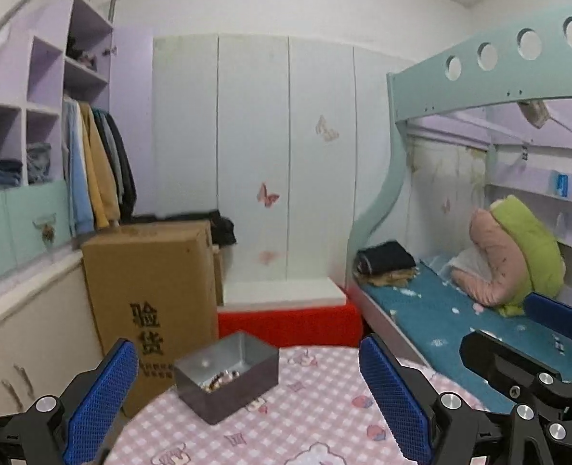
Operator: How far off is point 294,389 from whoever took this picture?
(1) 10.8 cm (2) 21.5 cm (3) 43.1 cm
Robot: (3)
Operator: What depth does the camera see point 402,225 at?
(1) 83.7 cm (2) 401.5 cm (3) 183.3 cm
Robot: (3)
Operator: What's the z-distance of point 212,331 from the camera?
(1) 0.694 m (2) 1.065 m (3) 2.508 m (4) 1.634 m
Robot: (2)
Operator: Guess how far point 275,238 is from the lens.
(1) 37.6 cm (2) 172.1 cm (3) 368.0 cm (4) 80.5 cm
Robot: (2)
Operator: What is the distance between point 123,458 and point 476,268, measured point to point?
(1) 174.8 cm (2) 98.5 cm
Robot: (1)
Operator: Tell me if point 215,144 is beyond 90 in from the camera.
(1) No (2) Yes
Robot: (1)
